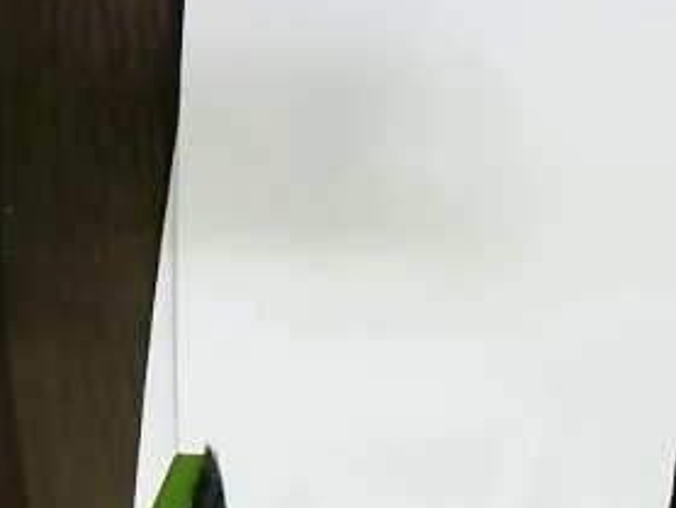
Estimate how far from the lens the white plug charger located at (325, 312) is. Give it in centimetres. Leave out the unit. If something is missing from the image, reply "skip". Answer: skip
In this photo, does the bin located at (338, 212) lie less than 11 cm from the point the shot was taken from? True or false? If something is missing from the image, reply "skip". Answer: skip
From this vantage point, how far off is point (100, 450)? Give it in centimetres. Leave out the unit. Answer: 21.0
Find a white paper and give the pixel. If something is missing from the image, reply "skip". Answer: (553, 88)
